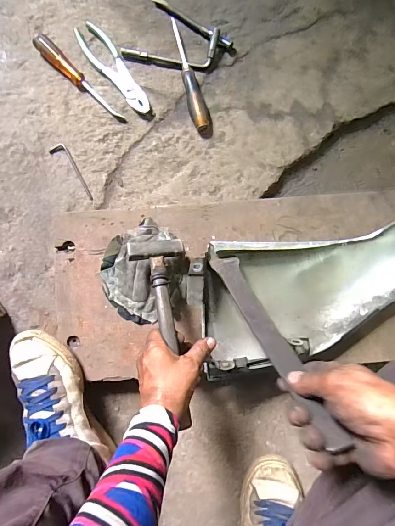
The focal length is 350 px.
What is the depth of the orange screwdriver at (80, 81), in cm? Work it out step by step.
Edges: (37, 33), (120, 122)
Physical span across the view ≈ 21.5 cm
Apparent span = √((120 - 37)² + (122 - 33)²) = 122 px
Depth = focal length × physical span / apparent span = 350 × 21.5 / 122 = 61.7 cm
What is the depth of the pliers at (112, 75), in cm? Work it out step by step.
Edges: (85, 21), (148, 115)
Physical span across the view ≈ 20.3 cm
Apparent span = √((148 - 85)² + (115 - 21)²) = 113 px
Depth = focal length × physical span / apparent span = 350 × 20.3 / 113 = 62.9 cm
